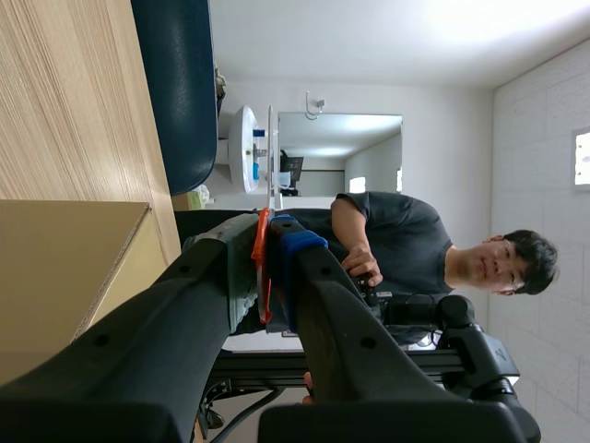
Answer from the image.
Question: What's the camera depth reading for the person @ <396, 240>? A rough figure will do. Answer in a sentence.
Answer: That's 1.1 meters.

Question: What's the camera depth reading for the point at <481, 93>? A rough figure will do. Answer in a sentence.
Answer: That's 2.9 meters.

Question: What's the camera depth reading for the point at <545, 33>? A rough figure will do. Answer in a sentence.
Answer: That's 2.0 meters.

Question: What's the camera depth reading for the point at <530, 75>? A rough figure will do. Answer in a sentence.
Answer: That's 2.5 meters.

